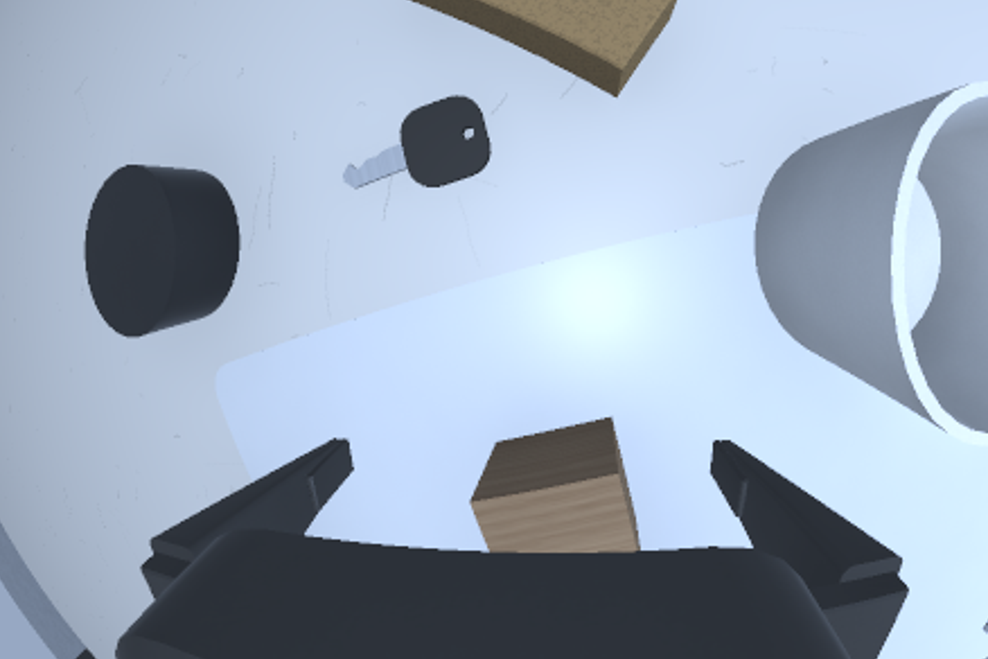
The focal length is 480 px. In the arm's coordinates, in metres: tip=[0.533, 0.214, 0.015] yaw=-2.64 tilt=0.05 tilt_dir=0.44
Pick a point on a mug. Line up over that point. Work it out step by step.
Mug: pixel (966, 253)
Where the gripper would land: (538, 415)
Gap right in the picture: about 0.143 m
Gap up in the picture: about 0.061 m
Picture right, in the arm's axes = (cos(yaw), sin(yaw)) = (cos(-2.64), sin(-2.64)) = (-0.877, -0.481)
Picture up, in the arm's axes = (-sin(yaw), cos(yaw)) = (0.481, -0.877)
Move = gap right * picture right + gap up * picture up = 0.143 * (-0.877, -0.481) + 0.061 * (0.481, -0.877) = (-0.096, -0.122) m
New position = tip + move = (0.533, 0.214) + (-0.096, -0.122) = (0.437, 0.092) m
Length of the move = sqrt((-0.096)^2 + (-0.122)^2) = 0.155 m
Lined up already (within 0.02 m)? 0.155 >= 0.02, so no
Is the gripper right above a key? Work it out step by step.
Key: pixel (431, 145)
Where the gripper would land: (538, 415)
Gap right in the picture: about -0.032 m
Gap up in the picture: about 0.087 m
Picture right, in the arm's axes = (cos(yaw), sin(yaw)) = (cos(-2.64), sin(-2.64)) = (-0.877, -0.481)
Picture up, in the arm's axes = (-sin(yaw), cos(yaw)) = (0.481, -0.877)
Move = gap right * picture right + gap up * picture up = -0.032 * (-0.877, -0.481) + 0.087 * (0.481, -0.877) = (0.070, -0.061) m
New position = tip + move = (0.533, 0.214) + (0.070, -0.061) = (0.603, 0.153) m
Length of the move = sqrt(0.070^2 + (-0.061)^2) = 0.093 m
Lined up (within 0.02 m)? 0.093 >= 0.02, so no
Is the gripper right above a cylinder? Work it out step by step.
Cylinder: pixel (161, 247)
Where the gripper would land: (538, 415)
Gap right in the picture: about -0.120 m
Gap up in the picture: about 0.064 m
Picture right, in the arm's axes = (cos(yaw), sin(yaw)) = (cos(-2.64), sin(-2.64)) = (-0.877, -0.481)
Picture up, in the arm's axes = (-sin(yaw), cos(yaw)) = (0.481, -0.877)
Move = gap right * picture right + gap up * picture up = -0.120 * (-0.877, -0.481) + 0.064 * (0.481, -0.877) = (0.136, 0.002) m
New position = tip + move = (0.533, 0.214) + (0.136, 0.002) = (0.669, 0.216) m
Length of the move = sqrt(0.136^2 + 0.002^2) = 0.136 m
Lined up (within 0.02 m)? 0.136 >= 0.02, so no
